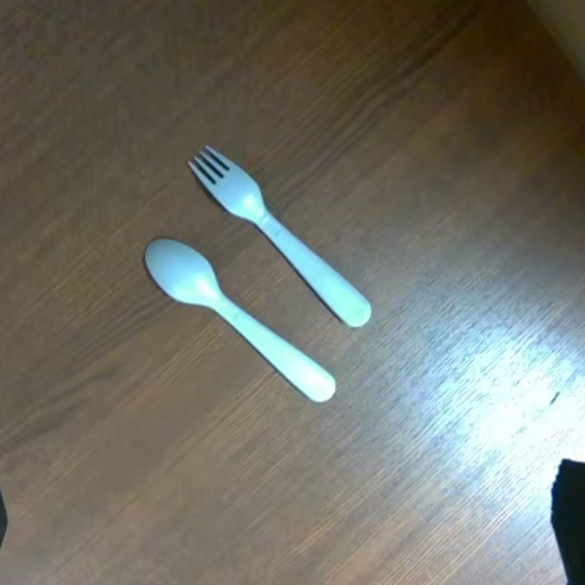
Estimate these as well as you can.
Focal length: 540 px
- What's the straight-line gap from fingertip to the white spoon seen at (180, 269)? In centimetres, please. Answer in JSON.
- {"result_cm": 26.9}
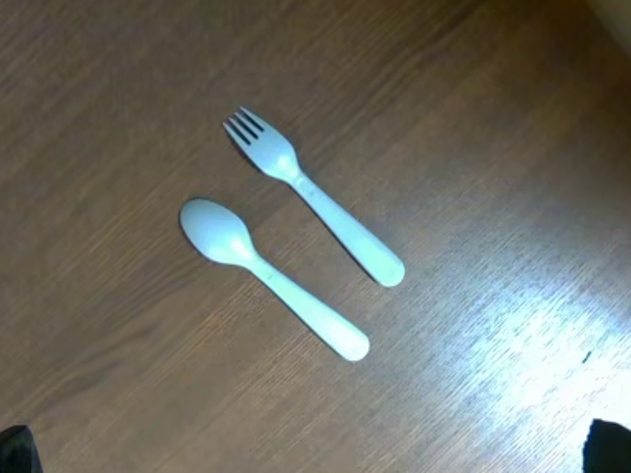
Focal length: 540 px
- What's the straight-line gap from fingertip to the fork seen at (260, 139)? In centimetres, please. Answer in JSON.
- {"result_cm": 28.1}
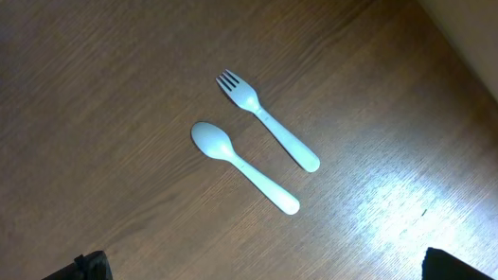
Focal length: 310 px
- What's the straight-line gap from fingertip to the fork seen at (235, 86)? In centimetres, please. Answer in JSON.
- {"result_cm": 28.3}
